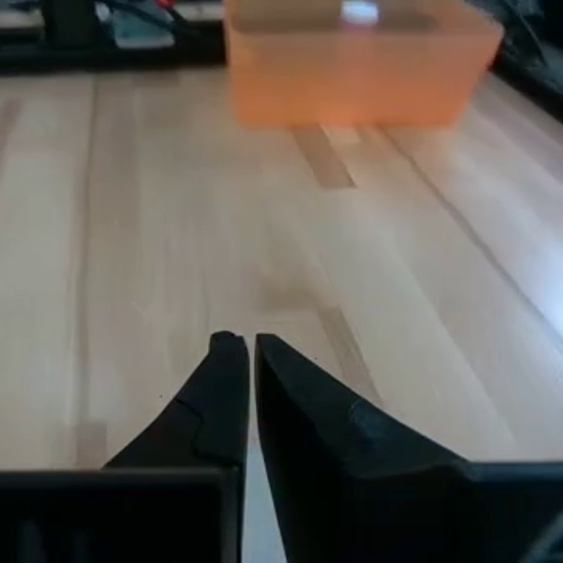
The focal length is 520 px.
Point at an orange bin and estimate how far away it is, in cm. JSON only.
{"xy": [360, 62], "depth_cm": 34.4}
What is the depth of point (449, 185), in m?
0.321
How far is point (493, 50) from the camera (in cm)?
34.3
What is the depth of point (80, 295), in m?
0.248
